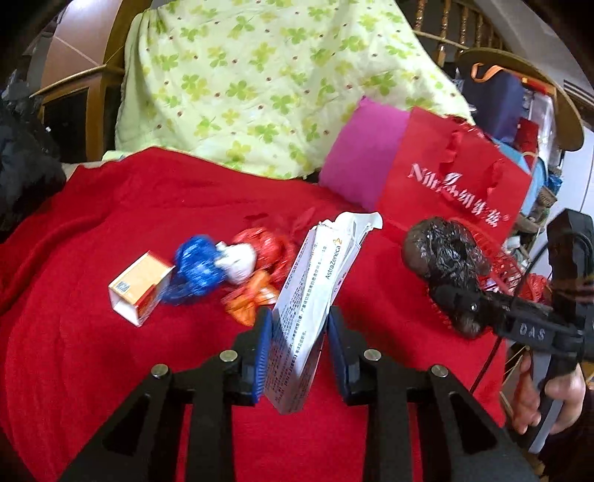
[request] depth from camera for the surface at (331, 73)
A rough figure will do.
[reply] 69 centimeters.
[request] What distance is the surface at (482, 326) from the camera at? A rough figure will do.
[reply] 12 centimeters.
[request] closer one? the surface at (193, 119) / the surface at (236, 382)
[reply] The surface at (236, 382).
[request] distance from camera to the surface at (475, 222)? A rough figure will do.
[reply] 41 centimeters.
